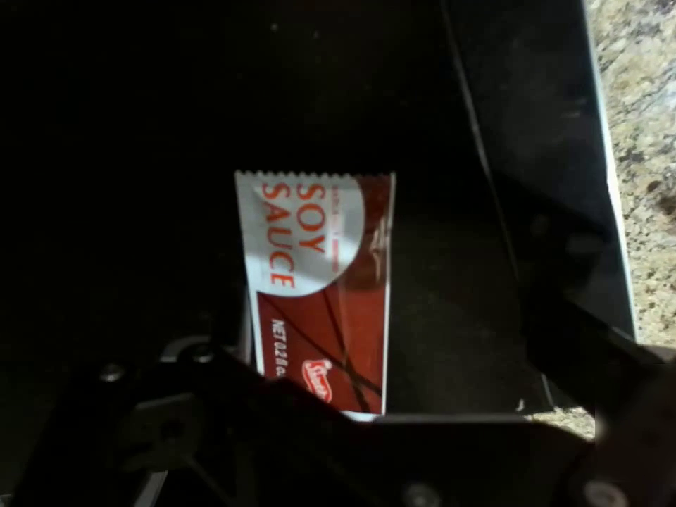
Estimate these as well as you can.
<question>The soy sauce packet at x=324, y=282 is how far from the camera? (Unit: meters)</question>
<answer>roughly 0.15m</answer>
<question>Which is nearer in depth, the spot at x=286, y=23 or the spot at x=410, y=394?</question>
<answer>the spot at x=286, y=23</answer>
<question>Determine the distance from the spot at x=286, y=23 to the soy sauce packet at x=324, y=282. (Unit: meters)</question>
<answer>roughly 0.07m</answer>
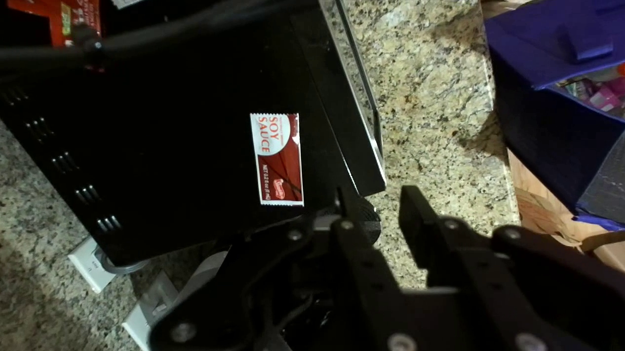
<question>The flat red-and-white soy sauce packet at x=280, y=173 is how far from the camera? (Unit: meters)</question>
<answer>roughly 0.35m</answer>
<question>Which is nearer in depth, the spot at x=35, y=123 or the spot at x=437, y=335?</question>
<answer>the spot at x=437, y=335</answer>
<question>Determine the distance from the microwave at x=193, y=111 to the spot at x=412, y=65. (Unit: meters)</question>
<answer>roughly 0.37m</answer>
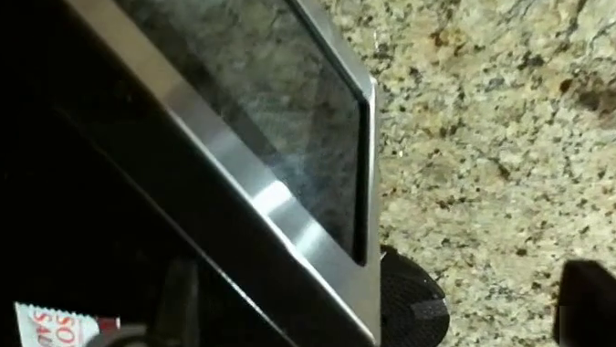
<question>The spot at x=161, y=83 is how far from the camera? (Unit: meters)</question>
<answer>roughly 0.22m</answer>
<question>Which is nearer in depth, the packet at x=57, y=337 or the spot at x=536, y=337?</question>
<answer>the packet at x=57, y=337</answer>
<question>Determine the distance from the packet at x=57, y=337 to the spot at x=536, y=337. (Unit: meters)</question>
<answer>roughly 0.50m</answer>
